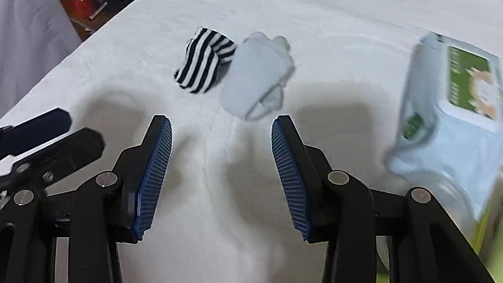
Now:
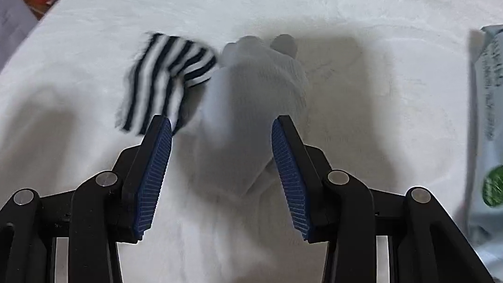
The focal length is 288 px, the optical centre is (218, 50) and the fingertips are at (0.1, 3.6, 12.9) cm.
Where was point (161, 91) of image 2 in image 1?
[205, 58]
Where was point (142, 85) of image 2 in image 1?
[195, 54]
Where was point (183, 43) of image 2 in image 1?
[219, 36]
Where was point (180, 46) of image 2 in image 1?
[218, 36]
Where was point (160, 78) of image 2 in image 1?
[206, 50]
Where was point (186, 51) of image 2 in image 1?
[221, 40]
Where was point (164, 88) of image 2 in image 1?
[209, 56]
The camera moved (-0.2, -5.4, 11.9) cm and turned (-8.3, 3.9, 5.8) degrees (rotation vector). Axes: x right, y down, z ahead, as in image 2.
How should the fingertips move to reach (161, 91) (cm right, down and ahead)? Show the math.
In image 1: (205, 58)
Lens distortion: small
Corrected for the turn = (205, 58) rotated by (8.3, -3.9, -5.8) degrees = (184, 18)
Disparity in y = 18 - 91 = -73 px
Pixels from centre = 18 - 50 = -32 px
Depth = (focal length * move down - pixels from centre * move ahead) / disparity = (288 * (-5.4) - (-32) * 11.9) / (-73) = (-1555.2 - (-380.8)) / (-73) = -1174.4 / (-73) = 16.1 cm
Right of the camera = (x - centre x) * depth / focal length = (161 - 218) * 16.1 / 288 = -3.2 cm
Down from the camera = (y - centre y) * depth / focal length = (91 - 50) * 16.1 / 288 = 2.3 cm
Offset = (right, down, depth) - fingertips = (-3.2, 2.3, 16.1) - (0.1, 3.6, 12.9) = (-3.3, -1.3, 3.2) cm
If I closed now, would that point be between the fingertips? no
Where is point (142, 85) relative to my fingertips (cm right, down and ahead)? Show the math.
In image 1: (195, 54)
Lens distortion: small
Corrected for the turn = (195, 54) rotated by (8.3, -3.9, -5.8) degrees = (173, 15)
Disparity in y = 15 - 85 = -70 px
Pixels from centre = 15 - 50 = -35 px
Depth = (focal length * move down - pixels from centre * move ahead) / disparity = (288 * (-5.4) - (-35) * 11.9) / (-70) = (-1555.2 - (-416.5)) / (-70) = -1138.7 / (-70) = 16.3 cm
Right of the camera ~ -4.5 cm
Down from the camera ~ 2.0 cm
Offset = (right, down, depth) - fingertips = (-4.5, 2.0, 16.3) - (0.1, 3.6, 12.9) = (-4.6, -1.6, 3.4) cm
If I closed now, would that point be between the fingertips? no
